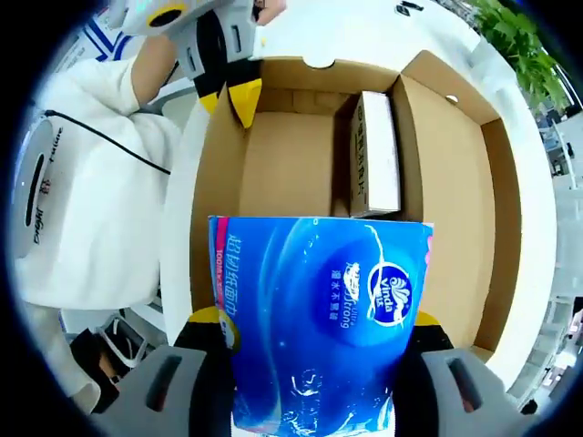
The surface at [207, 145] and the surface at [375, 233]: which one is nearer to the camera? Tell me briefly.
Looks like the surface at [375, 233].
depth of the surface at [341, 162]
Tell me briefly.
Close to 20.9 cm.
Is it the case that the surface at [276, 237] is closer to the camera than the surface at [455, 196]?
Yes
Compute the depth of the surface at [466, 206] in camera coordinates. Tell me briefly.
Depth: 13.0 cm.
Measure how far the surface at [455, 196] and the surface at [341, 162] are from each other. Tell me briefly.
Looks like 12.8 cm.
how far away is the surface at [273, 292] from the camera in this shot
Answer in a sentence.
That's 6.1 cm.
